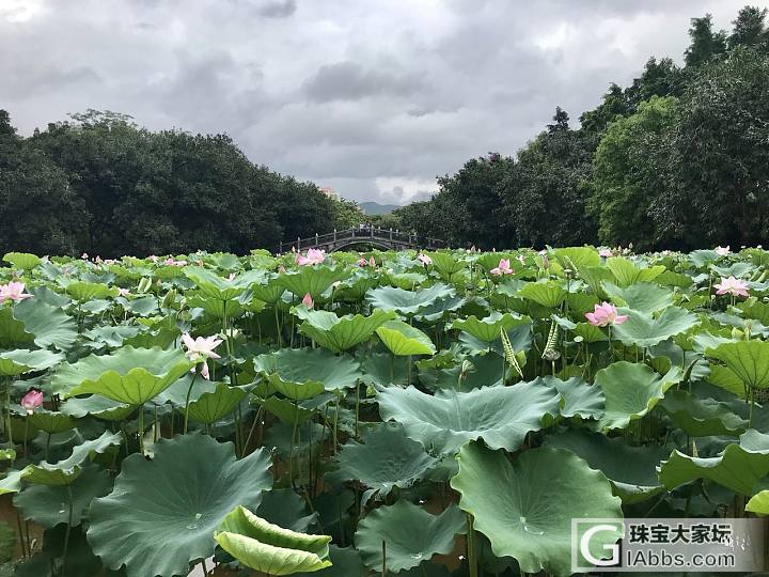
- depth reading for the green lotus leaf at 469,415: 7.9 feet
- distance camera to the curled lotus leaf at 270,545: 7.5 feet
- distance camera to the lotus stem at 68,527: 7.9 feet
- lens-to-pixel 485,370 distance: 8.4 feet
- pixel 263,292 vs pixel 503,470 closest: pixel 503,470
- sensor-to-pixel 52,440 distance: 8.5 feet
